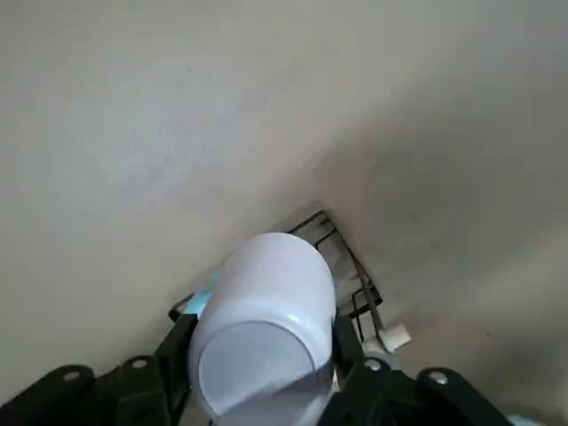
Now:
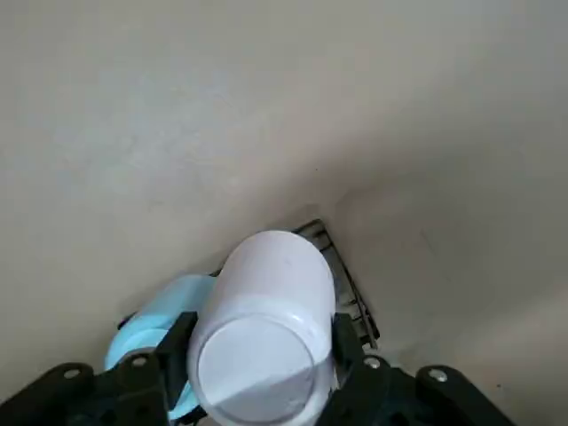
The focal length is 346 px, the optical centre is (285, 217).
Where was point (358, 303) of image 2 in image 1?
[360, 276]
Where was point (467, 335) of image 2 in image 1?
[456, 295]
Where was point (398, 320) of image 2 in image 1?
[397, 287]
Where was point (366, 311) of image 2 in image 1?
[369, 282]
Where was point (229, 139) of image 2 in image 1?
[243, 152]
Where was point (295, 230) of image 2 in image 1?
[303, 222]
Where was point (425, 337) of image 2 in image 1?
[421, 299]
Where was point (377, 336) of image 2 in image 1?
[379, 302]
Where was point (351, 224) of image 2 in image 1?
[350, 212]
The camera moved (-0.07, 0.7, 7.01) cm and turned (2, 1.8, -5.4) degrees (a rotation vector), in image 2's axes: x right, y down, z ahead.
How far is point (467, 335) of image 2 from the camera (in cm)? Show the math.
Match in image 1: (456, 295)
Lens distortion: small
With the camera's turn undone = (456, 295) rotated by (-2, -1.8, 5.4) degrees = (436, 322)
Disparity in x = 436 - 467 = -31 px
Pixels from centre = 436 - 285 = 151 px
Depth = (focal length * move right - pixels from centre * move ahead) / disparity = (346 * (-0.07) - 151 * 7.01) / (-31) = (-24.22 - 1058.51) / (-31) = -1082.73 / (-31) = 34.9 cm
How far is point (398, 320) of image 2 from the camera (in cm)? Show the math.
Match in image 1: (397, 287)
Lens distortion: small
With the camera's turn undone = (397, 287) rotated by (-2, -1.8, 5.4) degrees = (378, 309)
Disparity in x = 378 - 398 = -20 px
Pixels from centre = 378 - 285 = 93 px
Depth = (focal length * move right - pixels from centre * move ahead) / disparity = (346 * (-0.07) - 93 * 7.01) / (-20) = (-24.22 - 651.93) / (-20) = -676.15 / (-20) = 33.8 cm
